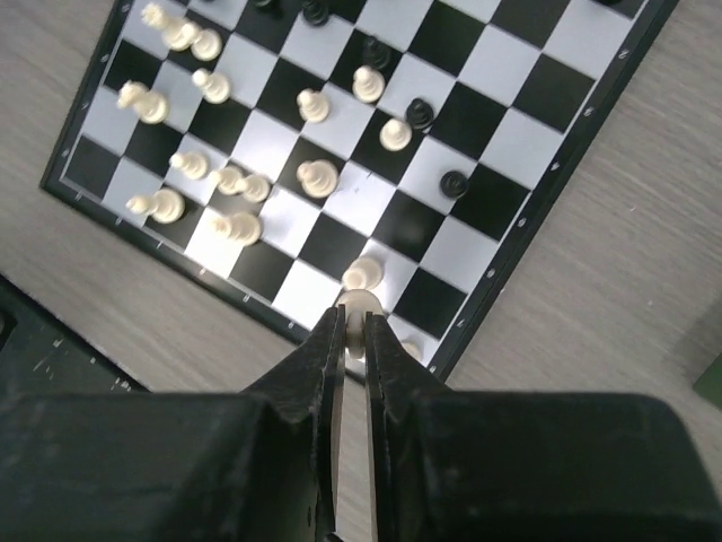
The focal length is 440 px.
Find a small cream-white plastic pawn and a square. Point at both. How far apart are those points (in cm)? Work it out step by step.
Small cream-white plastic pawn: pixel (214, 85), depth ~ 24.2 cm
Square: pixel (500, 62), depth ~ 22.8 cm
Gap in the image plane ~ 15.3 cm
Depth gap = 24.2 - 22.8 = 1.4 cm
Distance = sqrt(gap in the image plane**2 + depth gap**2) = sqrt(15.3**2 + 1.4**2) = 15.4 cm
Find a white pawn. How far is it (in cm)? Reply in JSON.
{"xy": [314, 107], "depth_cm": 23.2}
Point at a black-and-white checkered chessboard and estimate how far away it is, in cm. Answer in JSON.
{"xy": [522, 78], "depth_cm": 22.7}
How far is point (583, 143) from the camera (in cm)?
22.6
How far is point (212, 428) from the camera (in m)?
0.033
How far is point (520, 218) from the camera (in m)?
0.234
